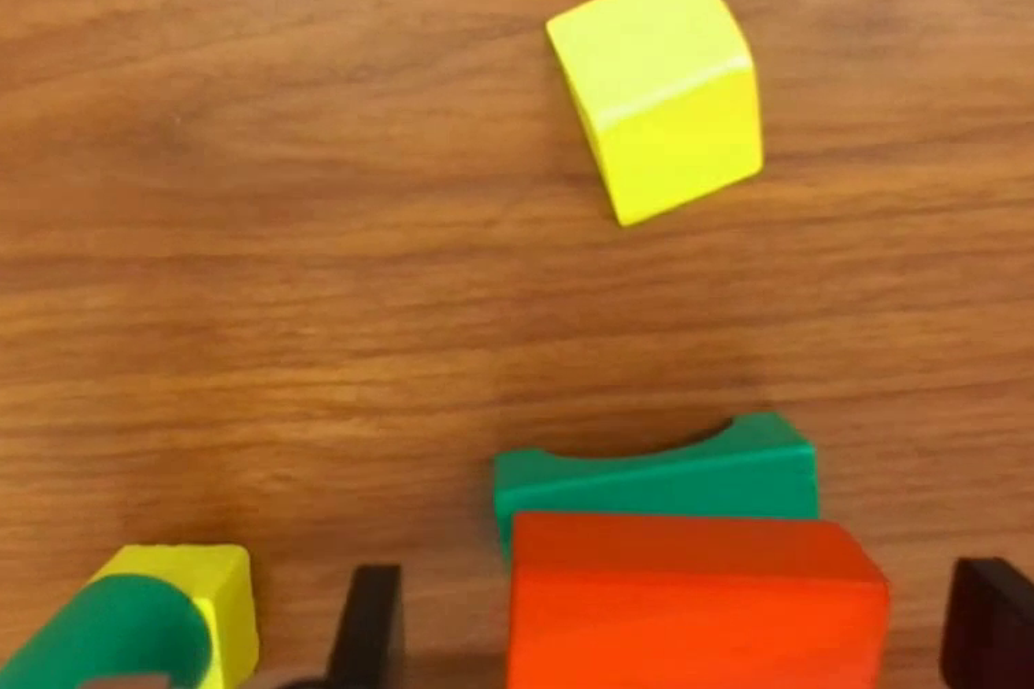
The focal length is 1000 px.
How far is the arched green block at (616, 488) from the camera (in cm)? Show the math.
True span ≈ 6.0 cm
Endpoints: (494, 506), (815, 461)
Apparent span = √((815 - 494)² + (506 - 461)²) = 324 px
Distance from the camera = focal length · true span / apparent span = 1000 · 6.0 / 324 = 18.5 cm
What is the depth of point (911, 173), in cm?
19.5
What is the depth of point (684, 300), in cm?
20.1
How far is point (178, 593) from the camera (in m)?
0.187
